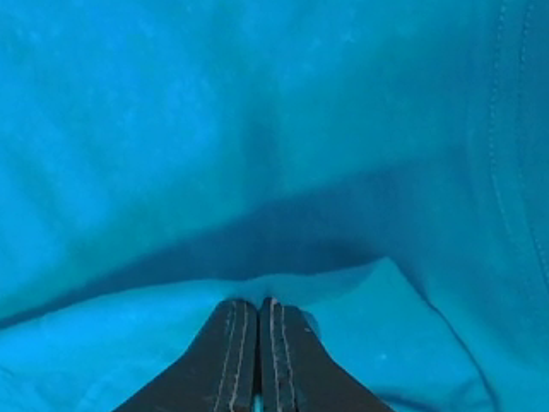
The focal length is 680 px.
how far is the spot at (501,50) from the spot at (385,329) in real life 103 mm.
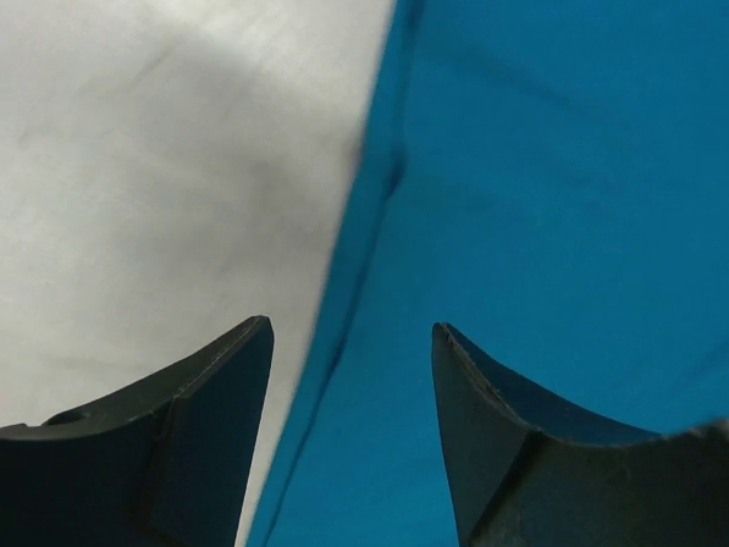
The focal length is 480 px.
how far is the spot at (614,370) from the spot at (20,200) in real life 303 mm.
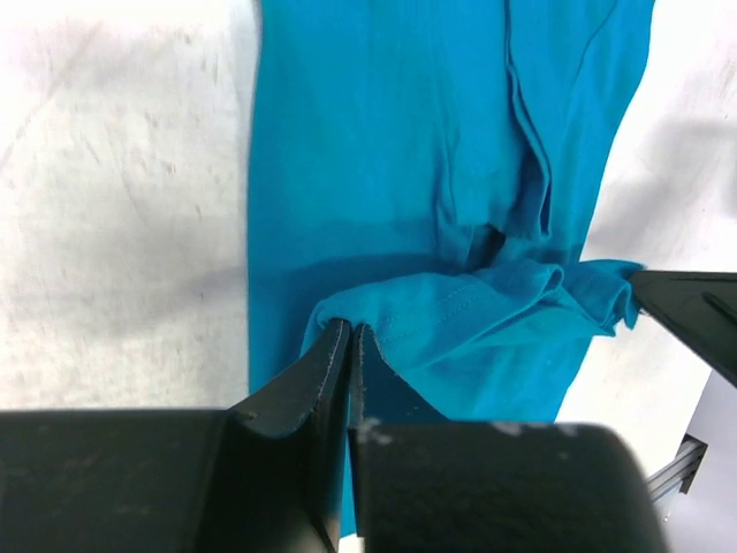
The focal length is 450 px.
how far is the spot at (468,313) from the spot at (526,324) in real life 42 mm.
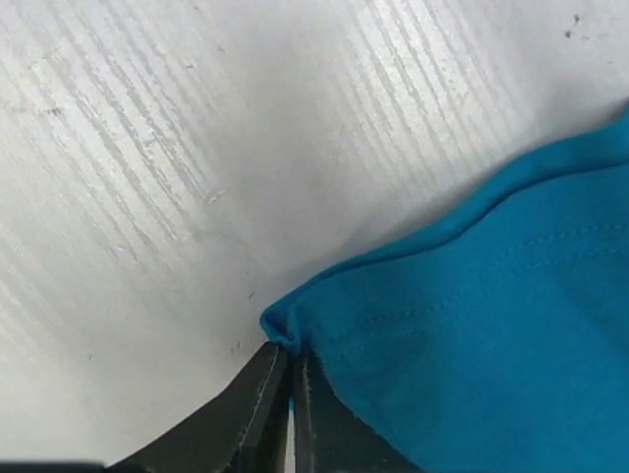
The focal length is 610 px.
how far is the spot at (379,265) from the spot at (498,343) in real life 37 mm.
